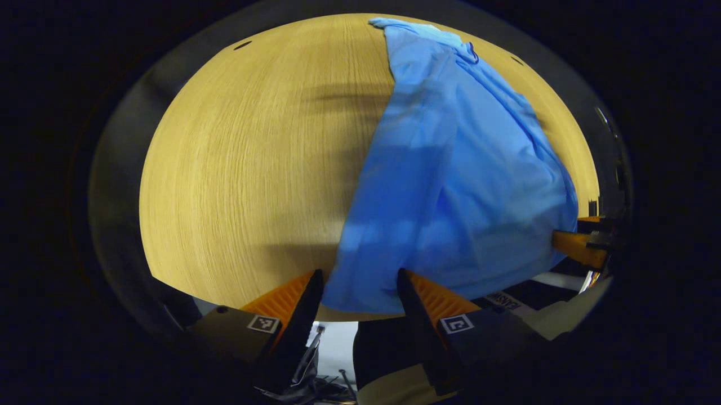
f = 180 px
Point x=404, y=106: more than 9.6 centimetres from the lens or not? Return JSON.
Answer: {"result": true}
How much is the distance from the pale wooden table @ x=242, y=169 to the light blue polo shirt @ x=456, y=163 (cm)? Round it. Return JSON.
Answer: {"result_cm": 21}
Please report the distance between the lens and point x=283, y=195. (in cm) Round it. Return JSON.
Answer: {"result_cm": 15}
What's the z-distance of the pale wooden table @ x=242, y=169 from the camera (cm)? Round it. Return JSON.
Answer: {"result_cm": 15}
Point x=332, y=189 is how far from point x=343, y=313 (cm)? Round it. Return JSON.
Answer: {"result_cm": 14}
What's the distance to point x=296, y=141 from the camera position (cm)? Round it. Return JSON.
Answer: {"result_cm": 16}
